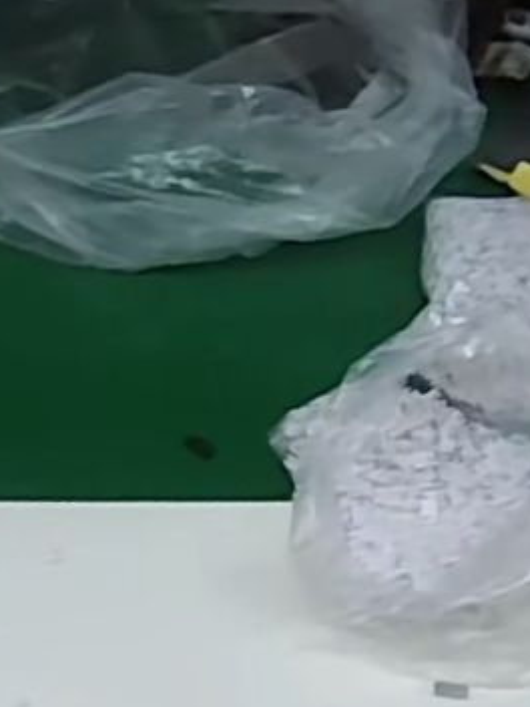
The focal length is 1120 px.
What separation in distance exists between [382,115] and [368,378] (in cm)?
13.0

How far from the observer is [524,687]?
0.364 meters

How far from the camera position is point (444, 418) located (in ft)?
1.444

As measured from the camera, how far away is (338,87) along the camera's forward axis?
20.80 inches

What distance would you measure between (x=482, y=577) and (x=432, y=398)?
8.7 centimetres

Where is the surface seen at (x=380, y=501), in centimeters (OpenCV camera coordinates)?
(4.2, 5.4, 40.7)

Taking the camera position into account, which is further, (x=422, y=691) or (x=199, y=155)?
(x=199, y=155)

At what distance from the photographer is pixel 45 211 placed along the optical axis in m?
0.483

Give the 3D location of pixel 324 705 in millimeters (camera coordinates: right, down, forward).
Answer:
(19, 115, 366)

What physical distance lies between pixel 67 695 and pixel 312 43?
30.2cm

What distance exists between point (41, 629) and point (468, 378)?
18.4cm

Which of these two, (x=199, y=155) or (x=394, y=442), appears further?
(x=199, y=155)

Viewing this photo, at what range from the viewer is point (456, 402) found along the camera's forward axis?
0.442 m

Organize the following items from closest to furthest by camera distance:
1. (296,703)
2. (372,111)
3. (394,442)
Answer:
(296,703) → (394,442) → (372,111)

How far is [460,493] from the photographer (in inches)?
16.18

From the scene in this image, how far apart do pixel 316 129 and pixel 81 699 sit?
0.230m

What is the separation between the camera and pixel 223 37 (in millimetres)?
580

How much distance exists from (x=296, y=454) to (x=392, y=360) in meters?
0.055

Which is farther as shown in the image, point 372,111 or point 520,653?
point 372,111

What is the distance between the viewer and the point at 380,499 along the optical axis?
40.8 centimetres

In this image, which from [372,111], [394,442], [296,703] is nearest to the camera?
[296,703]

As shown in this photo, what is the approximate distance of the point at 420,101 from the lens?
0.471m

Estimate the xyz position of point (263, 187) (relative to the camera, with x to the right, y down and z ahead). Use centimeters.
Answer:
(0.0, -7.1, 48.0)
